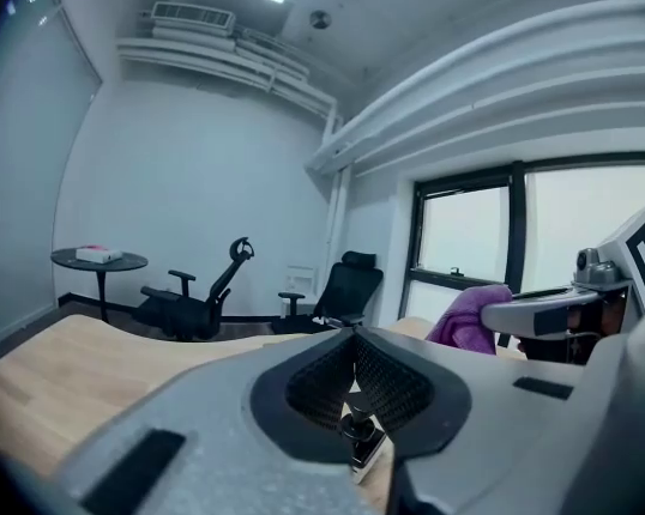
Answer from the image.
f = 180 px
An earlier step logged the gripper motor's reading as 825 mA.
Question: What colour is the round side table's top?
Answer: dark grey or black

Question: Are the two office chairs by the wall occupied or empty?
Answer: empty

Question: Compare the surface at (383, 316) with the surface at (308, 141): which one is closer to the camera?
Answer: The surface at (383, 316)

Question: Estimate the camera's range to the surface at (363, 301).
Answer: 4.6 feet

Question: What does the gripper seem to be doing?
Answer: holding a small dark object over the table

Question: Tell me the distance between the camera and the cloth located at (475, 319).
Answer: 0.4 feet

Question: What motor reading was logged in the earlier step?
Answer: 825 mA

